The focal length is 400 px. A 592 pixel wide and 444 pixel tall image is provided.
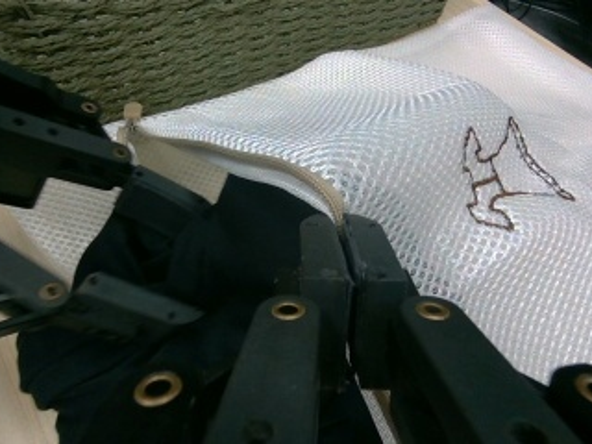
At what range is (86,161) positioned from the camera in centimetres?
15.1

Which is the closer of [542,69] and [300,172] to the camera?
[300,172]

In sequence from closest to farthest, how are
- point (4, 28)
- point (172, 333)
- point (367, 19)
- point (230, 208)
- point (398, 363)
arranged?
point (398, 363)
point (172, 333)
point (230, 208)
point (4, 28)
point (367, 19)

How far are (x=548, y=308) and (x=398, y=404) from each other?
181 millimetres

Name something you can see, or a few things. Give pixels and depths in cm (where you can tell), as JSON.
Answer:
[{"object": "black garment", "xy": [217, 259], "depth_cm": 15.3}, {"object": "green woven basket", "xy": [191, 45], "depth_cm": 26.1}, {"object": "white mesh bag", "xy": [505, 130]}]

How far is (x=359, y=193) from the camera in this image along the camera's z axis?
17.1 cm

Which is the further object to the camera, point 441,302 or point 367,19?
point 367,19

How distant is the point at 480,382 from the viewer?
0.179 feet

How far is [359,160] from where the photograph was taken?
17.5 cm

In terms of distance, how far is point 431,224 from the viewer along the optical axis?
0.635 feet

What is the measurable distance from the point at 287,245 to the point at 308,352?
0.295ft

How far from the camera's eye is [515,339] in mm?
204

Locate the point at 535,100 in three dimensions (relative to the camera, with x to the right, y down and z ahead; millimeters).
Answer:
(209, -106, 346)

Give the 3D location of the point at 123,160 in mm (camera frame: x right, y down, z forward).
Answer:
(-68, -24, 158)

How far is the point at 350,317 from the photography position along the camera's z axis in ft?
0.274

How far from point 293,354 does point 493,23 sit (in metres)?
0.458

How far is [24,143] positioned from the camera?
13.7 cm
